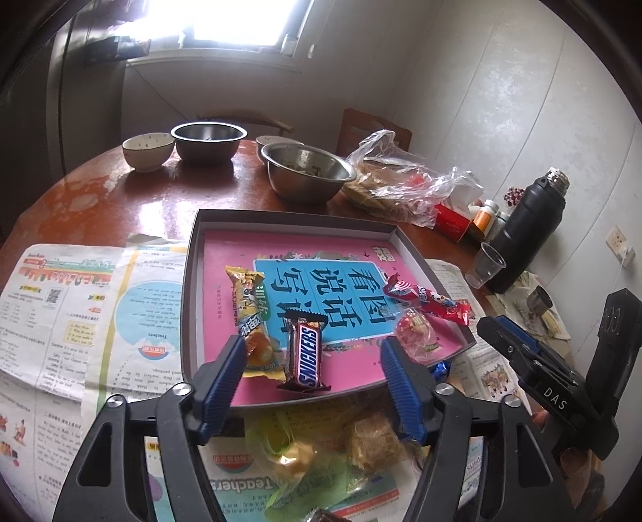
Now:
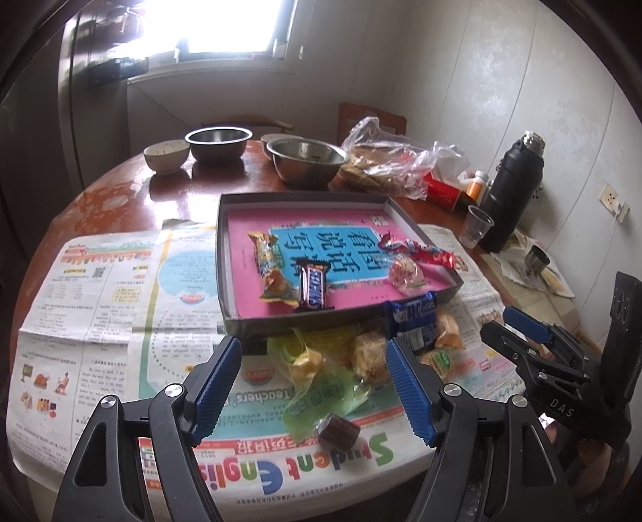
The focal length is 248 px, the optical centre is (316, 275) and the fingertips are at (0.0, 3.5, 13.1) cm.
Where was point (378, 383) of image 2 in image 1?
[375, 474]
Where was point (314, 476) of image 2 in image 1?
out of view
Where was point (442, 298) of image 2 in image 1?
[451, 361]
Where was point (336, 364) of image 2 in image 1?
[329, 455]
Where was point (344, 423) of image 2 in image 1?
[333, 518]
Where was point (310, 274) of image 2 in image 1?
[302, 336]
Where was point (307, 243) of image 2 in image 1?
[300, 284]
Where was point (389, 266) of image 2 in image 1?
[395, 318]
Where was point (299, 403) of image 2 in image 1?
[284, 498]
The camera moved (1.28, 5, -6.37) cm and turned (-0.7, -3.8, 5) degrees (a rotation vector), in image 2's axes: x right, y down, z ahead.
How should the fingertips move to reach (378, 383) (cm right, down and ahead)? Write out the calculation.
In image 1: (375, 474)
Lens distortion: too large to triangulate
Depth by eye ≈ 20.3 cm
Right of the camera ≈ 5.6 cm
Down from the camera ≈ 9.7 cm
Offset = (right, down, depth) - fingertips = (5.6, 9.7, 20.3) - (0.0, 3.5, 13.1) = (5.6, 6.2, 7.2) cm
Between the fingers? no
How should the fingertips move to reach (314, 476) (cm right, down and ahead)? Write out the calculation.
In image 1: out of view, so can't triangulate
Depth by eye ≈ 15.0 cm
Right of the camera ≈ -0.1 cm
Down from the camera ≈ 16.1 cm
Offset = (right, down, depth) - fingertips = (-0.1, 16.1, 15.0) - (0.0, 3.5, 13.1) = (-0.1, 12.6, 1.9) cm
Between the fingers? no
